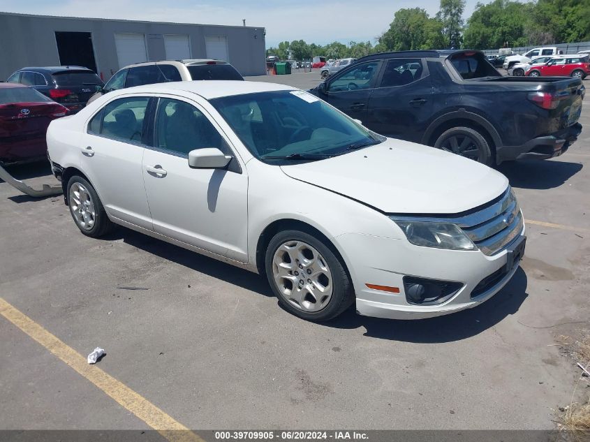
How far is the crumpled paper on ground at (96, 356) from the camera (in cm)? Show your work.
Opposite edges: (87, 363), (103, 349)
Actual size ≈ 14.5 cm
Size in pixels = √((103 − 87)² + (363 − 349)²) = 21 px
Focal length ≈ 490 px
Depth = focal length × actual size / size in pixels = 490 × 14.5 / 21 = 338.3 cm
